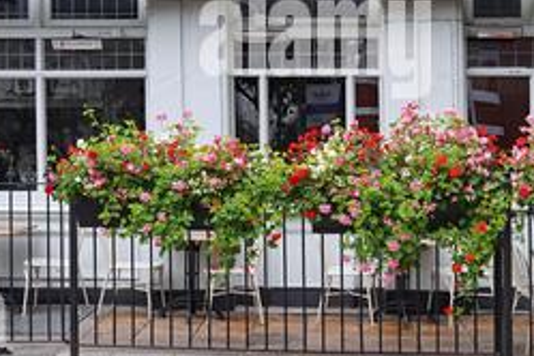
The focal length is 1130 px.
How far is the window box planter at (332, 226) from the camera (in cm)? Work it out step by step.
Endpoints: (311, 225), (348, 227)
Real span ≈ 27.6 cm
Span in the image = √((348 − 311)² + (227 − 225)²) = 37 px
Distance from the camera = focal length × real span ÷ span in the image = 1130 × 27.6 ÷ 37 = 842.9 cm
